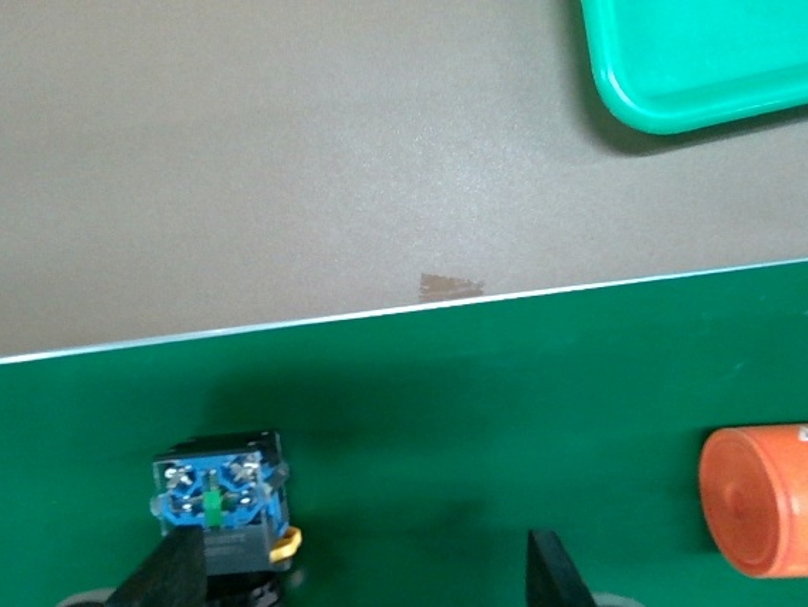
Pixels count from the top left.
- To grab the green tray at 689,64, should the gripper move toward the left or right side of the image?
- right
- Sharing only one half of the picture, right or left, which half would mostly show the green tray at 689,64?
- right
